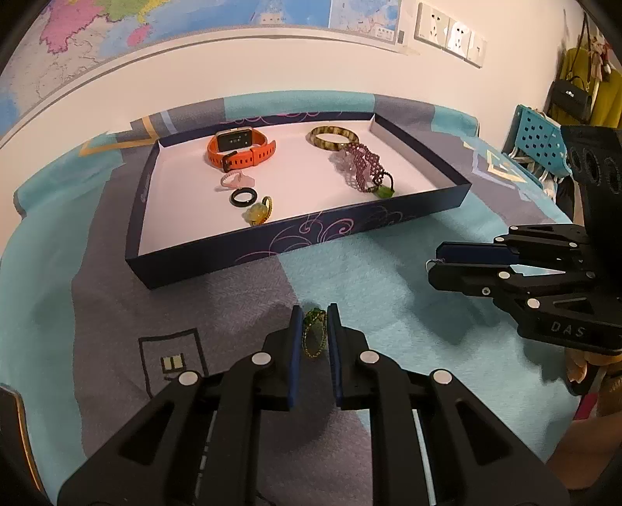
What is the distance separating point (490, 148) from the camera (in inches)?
15.51

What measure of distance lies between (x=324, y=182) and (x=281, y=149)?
7.6 centimetres

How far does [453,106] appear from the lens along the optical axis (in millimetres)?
430

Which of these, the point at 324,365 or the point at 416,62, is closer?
the point at 324,365

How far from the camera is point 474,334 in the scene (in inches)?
5.09

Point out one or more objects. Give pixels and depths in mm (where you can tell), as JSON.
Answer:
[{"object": "green ring", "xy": [314, 329]}, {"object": "shallow tray", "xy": [405, 206], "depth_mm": 176}, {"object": "green stone", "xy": [385, 192]}]

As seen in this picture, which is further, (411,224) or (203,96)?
(203,96)

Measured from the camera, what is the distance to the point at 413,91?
1.230 ft

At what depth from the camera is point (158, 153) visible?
20.8cm

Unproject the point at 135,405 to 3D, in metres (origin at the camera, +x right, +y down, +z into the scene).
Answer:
(-0.096, 0.084, 0.082)

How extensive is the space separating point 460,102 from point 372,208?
544 millimetres

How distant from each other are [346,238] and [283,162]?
114 millimetres

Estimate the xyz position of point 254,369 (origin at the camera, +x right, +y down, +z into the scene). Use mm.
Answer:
(-20, 40, 73)

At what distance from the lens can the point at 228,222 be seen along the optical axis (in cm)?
17.3

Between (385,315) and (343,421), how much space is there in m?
0.068

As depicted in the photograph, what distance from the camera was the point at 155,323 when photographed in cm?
11.7

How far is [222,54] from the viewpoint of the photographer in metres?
0.229

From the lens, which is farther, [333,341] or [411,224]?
[411,224]
